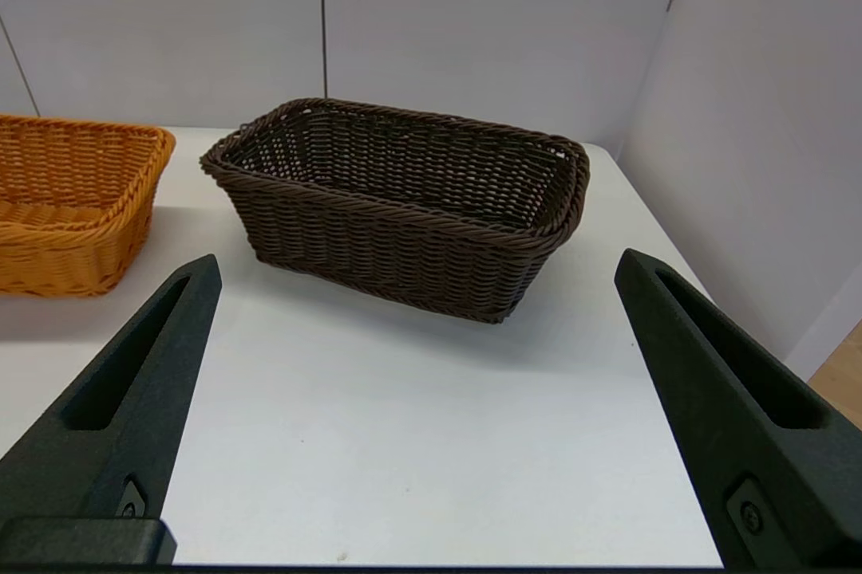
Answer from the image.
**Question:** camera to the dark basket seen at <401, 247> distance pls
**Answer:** Estimated at 361 millimetres.

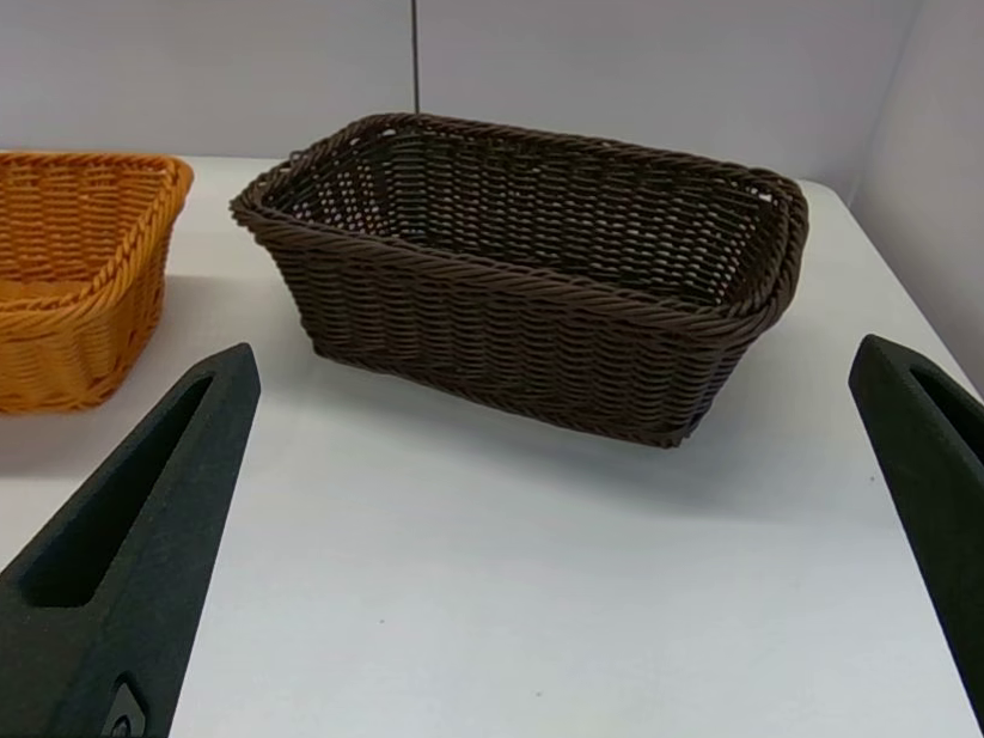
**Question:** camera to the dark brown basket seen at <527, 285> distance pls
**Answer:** Estimated at 337 millimetres.

